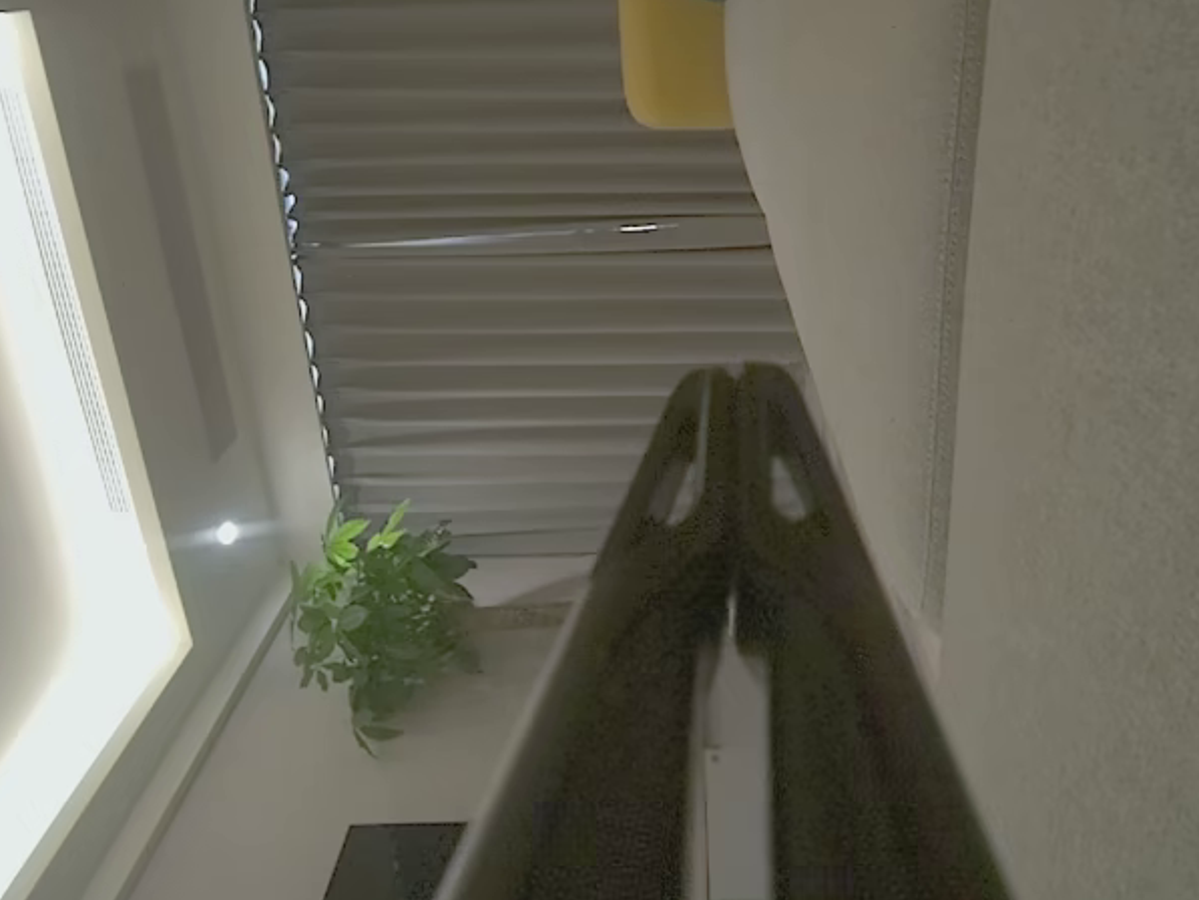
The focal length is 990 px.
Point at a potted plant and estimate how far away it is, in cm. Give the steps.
Pixel: (380, 597)
Edge pixels: (323, 543), (436, 676)
Size in pixels = √((436 − 323)² + (676 − 543)²) = 175 px
Real size ≈ 65.9 cm
Distance from the camera = focal length × real size ÷ size in pixels = 990 × 65.9 ÷ 175 = 372.8 cm
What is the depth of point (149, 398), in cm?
345.9
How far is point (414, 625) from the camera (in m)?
3.60
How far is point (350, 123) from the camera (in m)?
3.76
